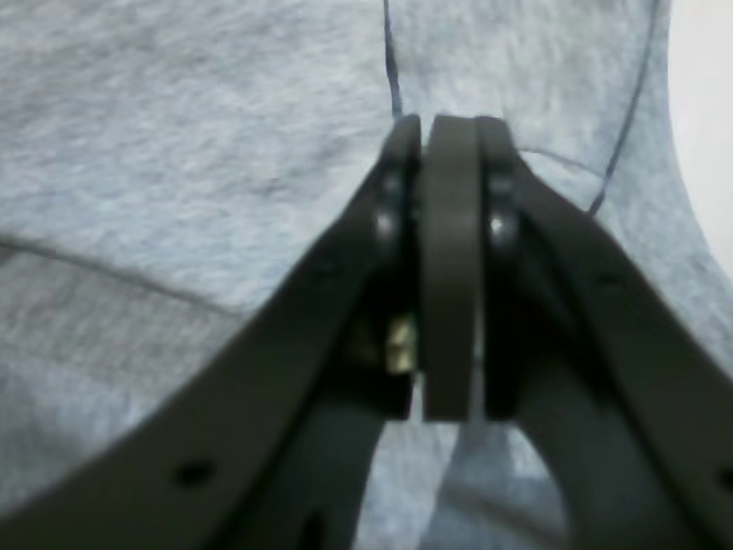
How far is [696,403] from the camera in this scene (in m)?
0.06

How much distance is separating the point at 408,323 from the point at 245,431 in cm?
3.6

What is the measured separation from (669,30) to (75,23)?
0.16 metres

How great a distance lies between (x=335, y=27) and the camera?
0.620 ft

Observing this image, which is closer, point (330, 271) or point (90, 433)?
point (330, 271)

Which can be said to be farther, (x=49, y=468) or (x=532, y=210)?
(x=49, y=468)

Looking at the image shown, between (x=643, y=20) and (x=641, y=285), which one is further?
(x=643, y=20)

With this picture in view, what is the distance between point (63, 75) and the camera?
0.20m

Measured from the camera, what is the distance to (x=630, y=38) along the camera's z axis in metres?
0.16

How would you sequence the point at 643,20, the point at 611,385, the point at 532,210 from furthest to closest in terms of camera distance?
the point at 643,20 → the point at 532,210 → the point at 611,385

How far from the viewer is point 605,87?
16.7 cm

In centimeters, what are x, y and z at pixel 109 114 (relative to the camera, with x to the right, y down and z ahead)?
(-7.1, -4.5, 20.3)

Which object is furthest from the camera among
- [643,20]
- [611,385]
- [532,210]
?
[643,20]

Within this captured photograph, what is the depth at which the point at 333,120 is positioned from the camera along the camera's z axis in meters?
0.19

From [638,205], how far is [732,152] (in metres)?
0.03

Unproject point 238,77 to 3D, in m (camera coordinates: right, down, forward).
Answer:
(-0.035, -0.055, 0.197)

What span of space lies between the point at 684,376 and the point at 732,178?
0.407 feet

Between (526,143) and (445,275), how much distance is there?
9.7cm

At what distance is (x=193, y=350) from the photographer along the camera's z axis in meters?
0.20

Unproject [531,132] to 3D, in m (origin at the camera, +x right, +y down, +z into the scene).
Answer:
(0.043, -0.037, 0.174)

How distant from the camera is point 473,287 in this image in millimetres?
89

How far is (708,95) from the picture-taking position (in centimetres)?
16.6

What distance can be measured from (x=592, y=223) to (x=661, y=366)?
30 millimetres
